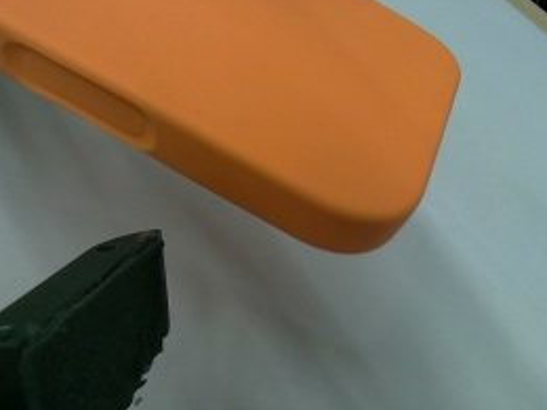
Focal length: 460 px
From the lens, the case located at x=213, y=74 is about 7.5 cm away.
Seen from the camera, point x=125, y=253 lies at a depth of 7.1 cm.
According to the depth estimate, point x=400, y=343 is 15.0 cm from the camera.
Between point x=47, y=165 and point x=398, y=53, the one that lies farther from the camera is point x=47, y=165.
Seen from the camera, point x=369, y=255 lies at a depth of 17.0 cm.
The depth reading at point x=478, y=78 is 26.1 cm.
